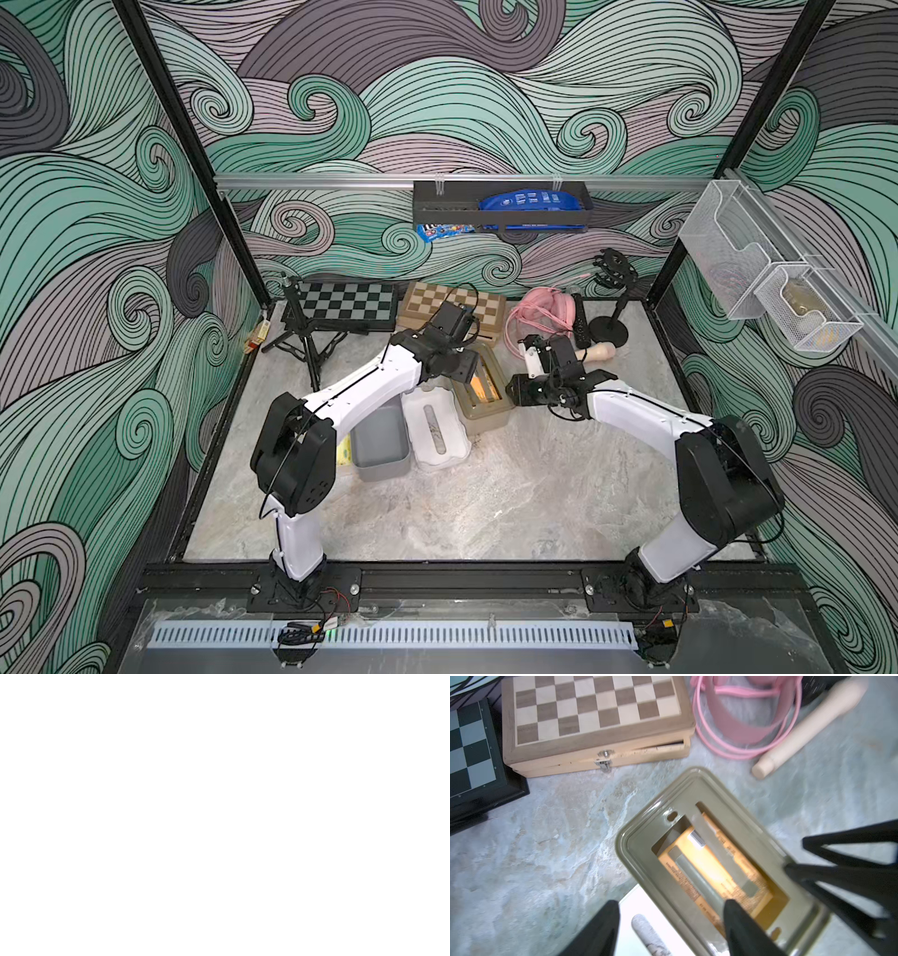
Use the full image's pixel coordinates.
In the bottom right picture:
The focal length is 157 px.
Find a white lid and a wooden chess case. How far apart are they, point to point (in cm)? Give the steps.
White lid: at (626, 904), depth ≈ 23.5 cm
Wooden chess case: at (595, 712), depth ≈ 23.9 cm
Difference across the image ≈ 27.5 cm
Depth difference = 23.9 - 23.5 = 0.4 cm
Total distance = sqrt(difference across the image^2 + depth difference^2) = sqrt(27.5^2 + 0.4^2) = 27.5 cm
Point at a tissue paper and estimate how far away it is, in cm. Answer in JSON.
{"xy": [707, 865], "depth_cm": 16.2}
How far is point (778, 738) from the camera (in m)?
0.271
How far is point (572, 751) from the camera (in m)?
0.231
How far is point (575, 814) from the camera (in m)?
0.261
